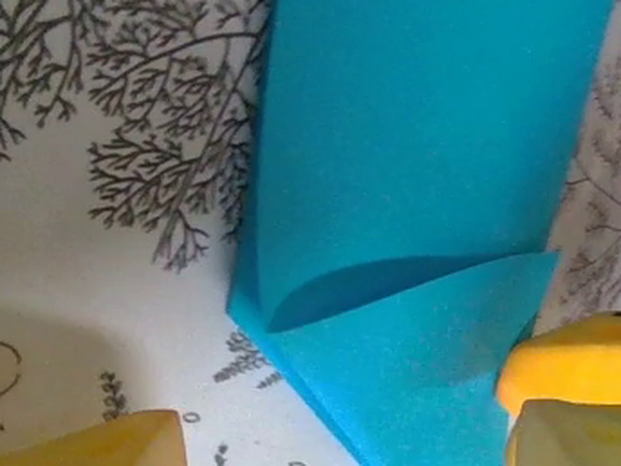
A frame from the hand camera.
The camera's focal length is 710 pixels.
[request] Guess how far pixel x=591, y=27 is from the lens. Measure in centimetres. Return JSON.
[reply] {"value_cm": 15.8}
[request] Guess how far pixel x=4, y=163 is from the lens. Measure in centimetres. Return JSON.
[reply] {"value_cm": 7.7}
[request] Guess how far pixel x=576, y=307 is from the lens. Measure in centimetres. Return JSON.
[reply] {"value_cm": 20.8}
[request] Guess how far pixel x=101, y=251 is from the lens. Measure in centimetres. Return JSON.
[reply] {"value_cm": 8.9}
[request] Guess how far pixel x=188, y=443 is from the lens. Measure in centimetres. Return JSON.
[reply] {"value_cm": 11.0}
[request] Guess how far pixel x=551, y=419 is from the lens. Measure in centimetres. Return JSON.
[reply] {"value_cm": 8.4}
